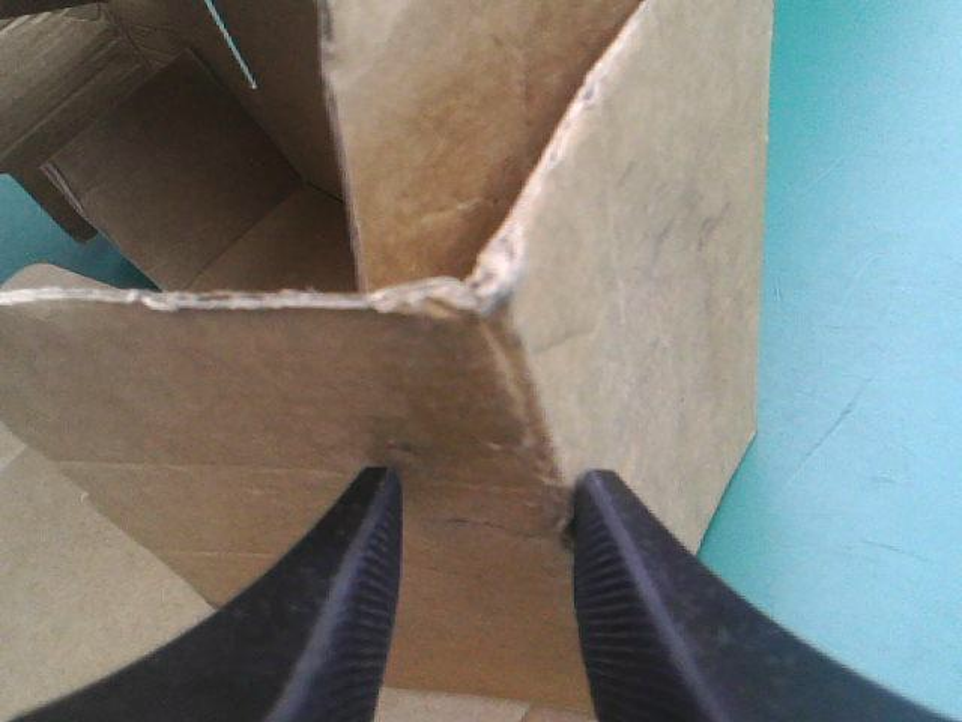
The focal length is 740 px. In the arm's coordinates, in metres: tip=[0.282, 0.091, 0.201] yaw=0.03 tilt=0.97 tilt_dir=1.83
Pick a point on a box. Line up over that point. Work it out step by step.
Box: at (543, 319)
Where the gripper would land: (487, 521)
Gap right in the image ≈ 0.018 m
Gap up in the image ≈ 0.014 m
Image right, in the arm's axes = (cos(yaw), sin(yaw)) = (cos(0.03), sin(0.03)) = (1.000, 0.030)
Image up, in the arm's axes = (-sin(yaw), cos(yaw)) = (-0.030, 1.000)
Move = gap right * image right + gap up * image up = 0.018 * (1.000, 0.030) + 0.014 * (-0.030, 1.000) = (0.018, 0.015) m
Goal = tip + move = (0.282, 0.091) + (0.018, 0.015) = (0.300, 0.106) m
Length of the move = sqrt(0.018^2 + 0.015^2) = 0.023 m
Lined up before moving (within 0.02 m)? 0.023 >= 0.02, so no
